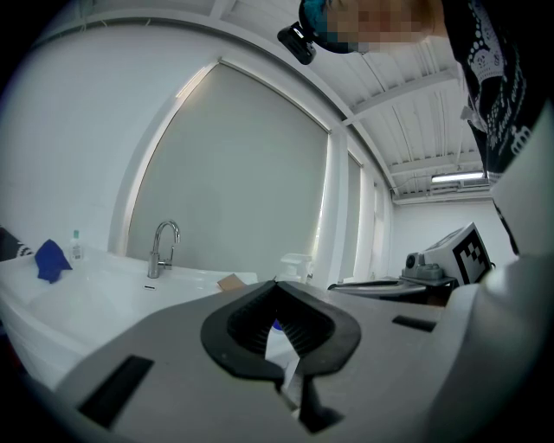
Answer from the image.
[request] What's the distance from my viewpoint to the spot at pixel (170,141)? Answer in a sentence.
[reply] In this image, the depth of the spot at pixel (170,141) is roughly 62.1 centimeters.
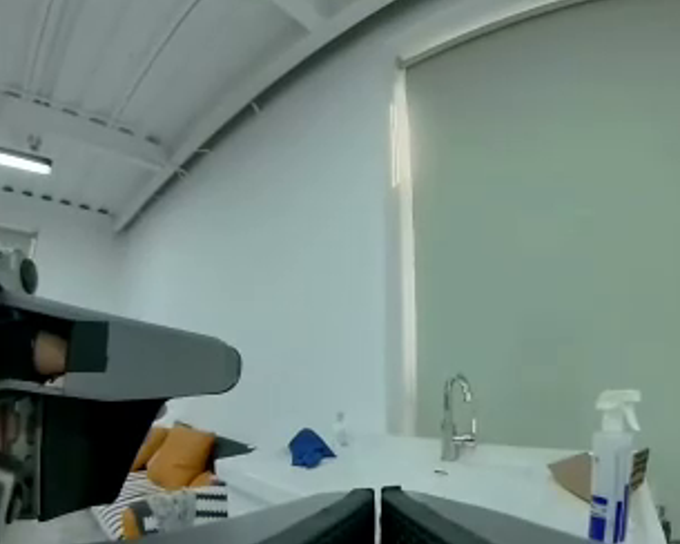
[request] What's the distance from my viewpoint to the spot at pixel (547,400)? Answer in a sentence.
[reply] In this image, the depth of the spot at pixel (547,400) is roughly 87.7 centimeters.
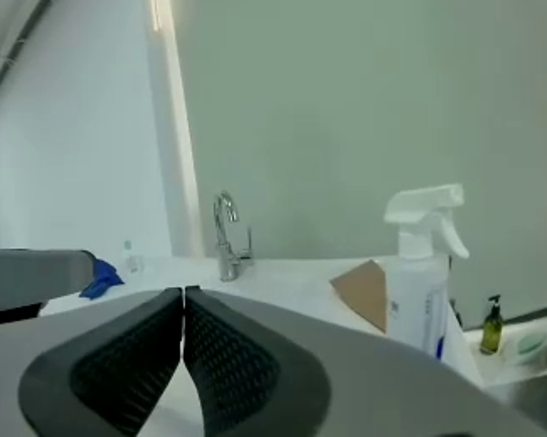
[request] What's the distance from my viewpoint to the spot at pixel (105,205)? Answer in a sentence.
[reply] In this image, the depth of the spot at pixel (105,205) is roughly 97.6 centimeters.
